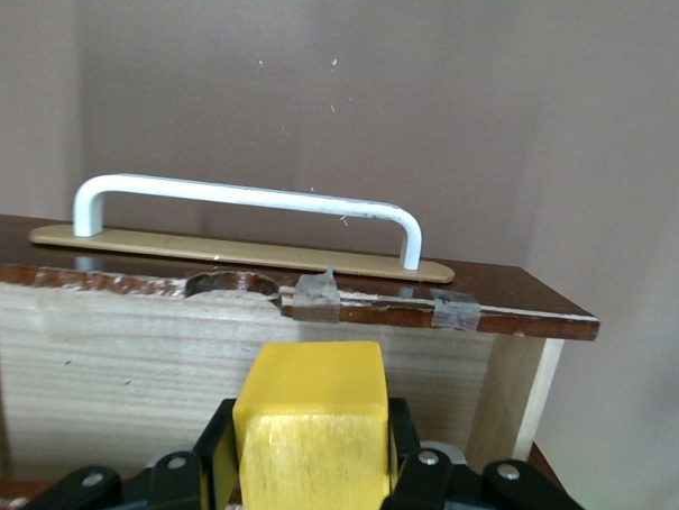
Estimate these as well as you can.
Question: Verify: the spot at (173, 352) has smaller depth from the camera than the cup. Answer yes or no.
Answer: No cup in view, so I can't say.

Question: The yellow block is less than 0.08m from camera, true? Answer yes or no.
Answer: No

